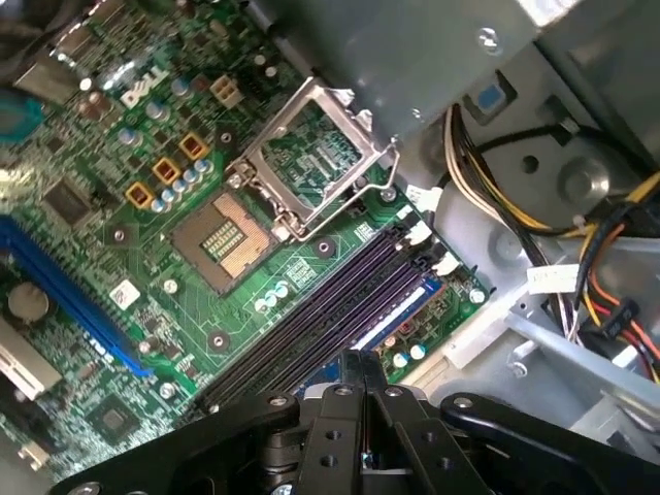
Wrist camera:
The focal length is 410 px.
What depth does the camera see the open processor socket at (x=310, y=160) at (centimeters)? It's about 20.9 centimeters away.
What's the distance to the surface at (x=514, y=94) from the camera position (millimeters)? Roughly 218 millimeters from the viewpoint.
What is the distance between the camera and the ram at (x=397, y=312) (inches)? It's roughly 7.5 inches from the lens.
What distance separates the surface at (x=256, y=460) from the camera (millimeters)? About 104 millimeters.
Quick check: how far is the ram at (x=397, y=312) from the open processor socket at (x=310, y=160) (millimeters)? About 88 millimeters.
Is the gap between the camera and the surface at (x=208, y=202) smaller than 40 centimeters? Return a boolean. true
